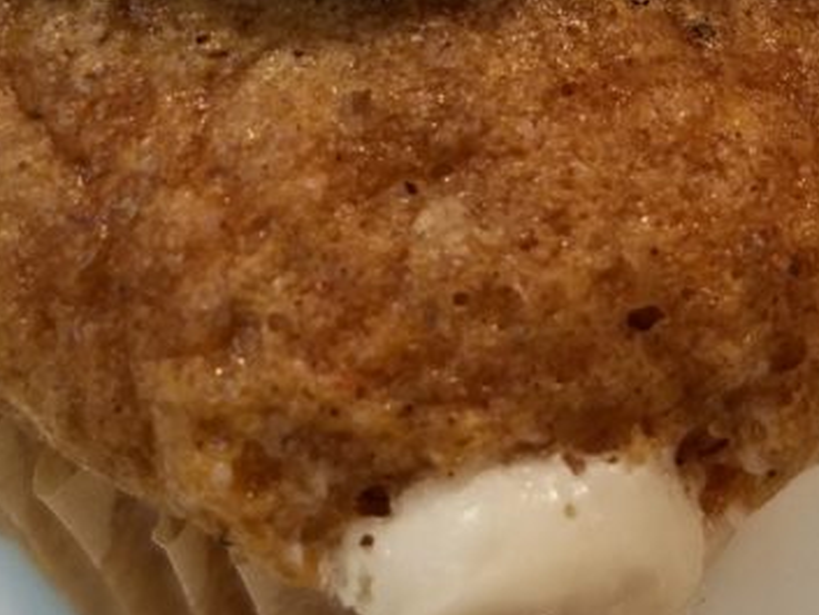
distance from the muffin at pixel (323, 154) to the white frosting at pixel (520, 574)?
[A] 64 millimeters [B] 21 millimeters [C] 37 millimeters
Answer:
B
Distance of the muffin at pixel (323, 154) from the lens?
[A] 246 millimeters [B] 157 millimeters
Answer:
B
How far off is the white frosting at pixel (520, 574) from whoever took this picture?
[A] 612 millimeters [B] 303 millimeters [C] 150 millimeters
Answer:
C
Where along the depth axis is the brown paper muffin liner at pixel (140, 541), counting from the camera?
[A] 86 millimeters [B] 125 millimeters [C] 182 millimeters [D] 265 millimeters
Answer:
C
what is distance between the point at (479, 404) and the brown paper muffin liner at pixel (140, 541)
[A] 25 millimeters [B] 36 millimeters
Answer:
B
